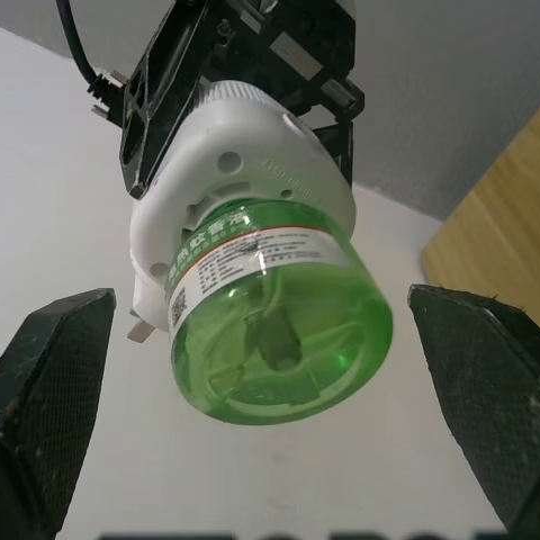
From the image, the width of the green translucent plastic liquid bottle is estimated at 48 mm.
